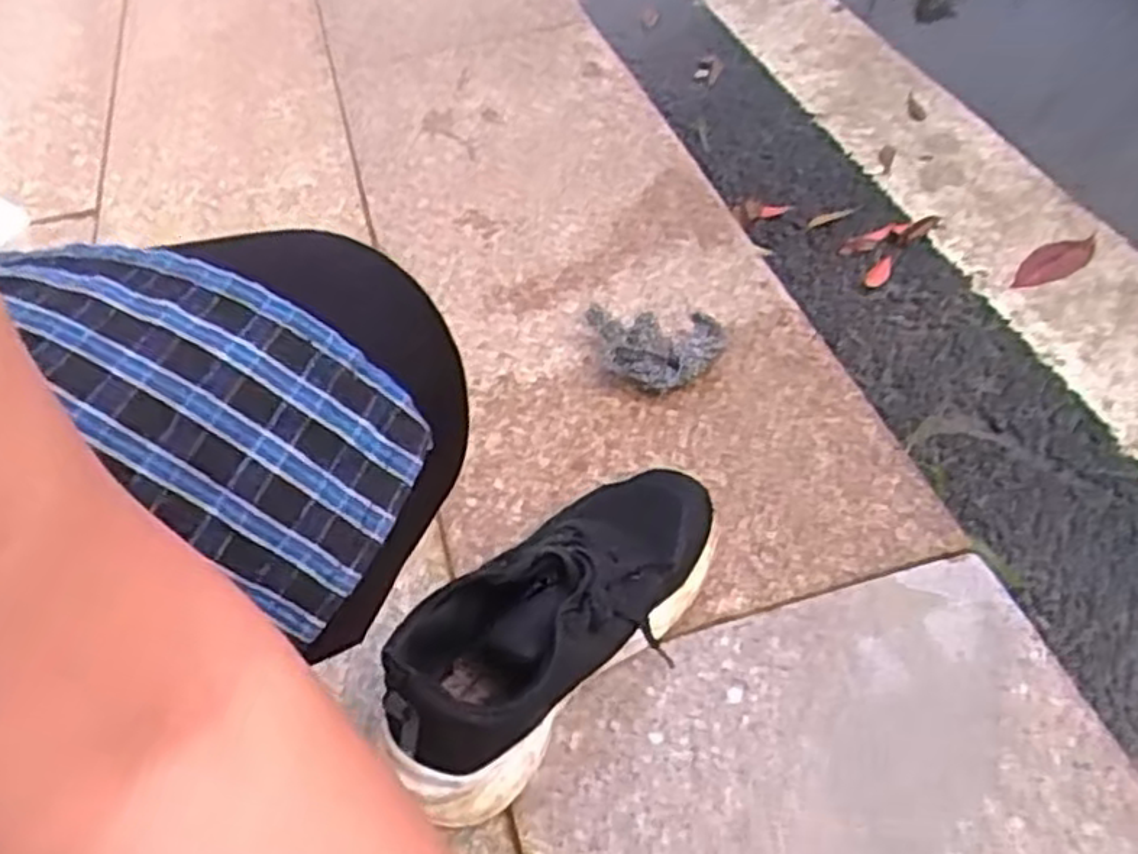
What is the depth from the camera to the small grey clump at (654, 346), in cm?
69.4
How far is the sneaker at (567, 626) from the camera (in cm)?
51.4
